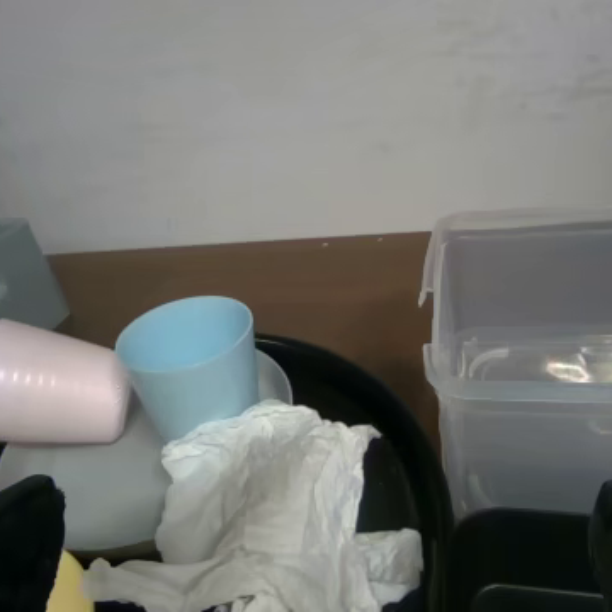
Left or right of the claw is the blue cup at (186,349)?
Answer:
left
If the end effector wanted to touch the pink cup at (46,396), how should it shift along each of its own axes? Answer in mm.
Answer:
left by 156, then down by 104, then forward by 186
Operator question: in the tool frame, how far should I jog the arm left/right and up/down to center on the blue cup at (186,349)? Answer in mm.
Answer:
left by 87, then down by 98
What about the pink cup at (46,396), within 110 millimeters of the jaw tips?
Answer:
No
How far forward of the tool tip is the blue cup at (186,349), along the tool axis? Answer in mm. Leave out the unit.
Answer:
231
